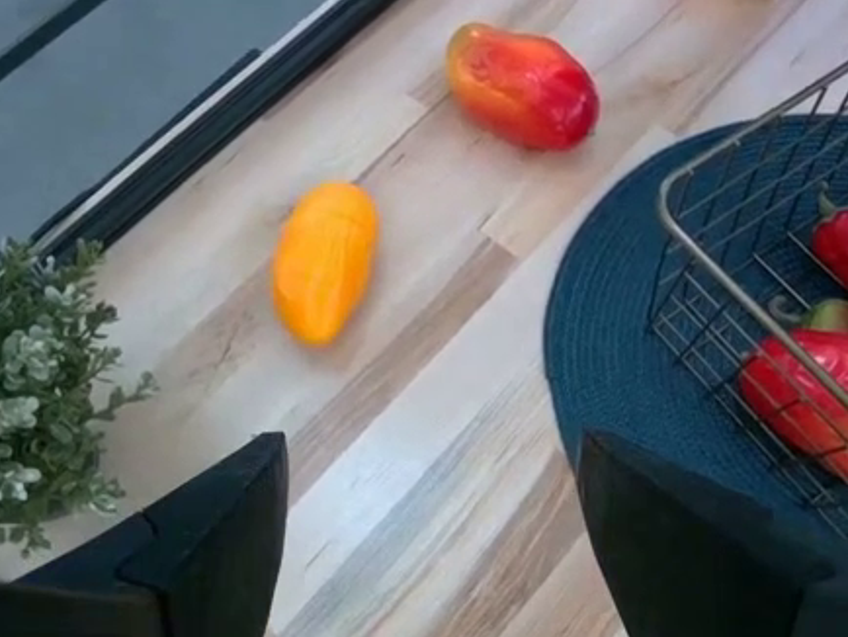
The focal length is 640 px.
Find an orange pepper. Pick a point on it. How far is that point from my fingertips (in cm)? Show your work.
Where the fingertips would meet: at (432, 461), depth ≈ 11.0 cm
Orange pepper: at (325, 249), depth ≈ 37.8 cm
Ahead = object depth - fingertip depth = 37.8 - 11.0 = 26.8 cm
Right of the fingertips ≈ -3.9 cm
Down from the fingertips ≈ -8.0 cm
Straight-line distance = √(ahead² + right² + down²) = √(26.8² + (-3.9)² + (-8.0)²) = 28.2 cm
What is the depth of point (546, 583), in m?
0.347
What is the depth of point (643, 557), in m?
0.084
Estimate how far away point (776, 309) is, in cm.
38.8
